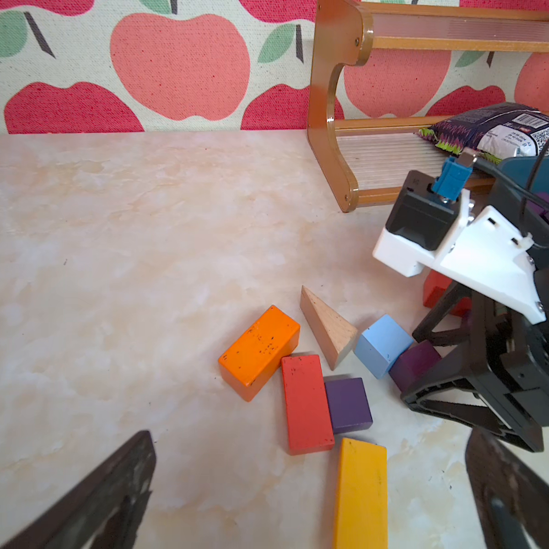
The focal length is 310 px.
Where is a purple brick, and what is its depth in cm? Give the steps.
Position in the image: (347, 395)
Opposite edges: (329, 408), (367, 401)
Size in pixels = √((367 - 329)² + (408 - 401)²) = 39 px
Actual size ≈ 2.7 cm
Distance from the camera = focal length × actual size / size in pixels = 310 × 2.7 / 39 = 21.5 cm
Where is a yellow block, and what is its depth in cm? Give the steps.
Position in the image: (362, 490)
Opposite edges: (337, 493), (387, 493)
Size in pixels = 387 - 337 = 50 px
Actual size ≈ 3.0 cm
Distance from the camera = focal length × actual size / size in pixels = 310 × 3.0 / 50 = 18.6 cm
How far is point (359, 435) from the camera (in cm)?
21.8
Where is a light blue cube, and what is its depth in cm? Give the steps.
Position in the image: (383, 340)
Opposite edges: (364, 364), (399, 326)
Size in pixels = √((399 - 364)² + (364 - 326)²) = 52 px
Actual size ≈ 3.9 cm
Distance from the camera = focal length × actual size / size in pixels = 310 × 3.9 / 52 = 23.2 cm
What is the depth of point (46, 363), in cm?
23.1
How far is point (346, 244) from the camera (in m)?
0.34
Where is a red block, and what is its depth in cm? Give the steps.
Position in the image: (310, 431)
Opposite edges: (286, 406), (327, 402)
Size in pixels = √((327 - 286)² + (406 - 402)²) = 41 px
Actual size ≈ 2.9 cm
Distance from the camera = focal length × actual size / size in pixels = 310 × 2.9 / 41 = 21.9 cm
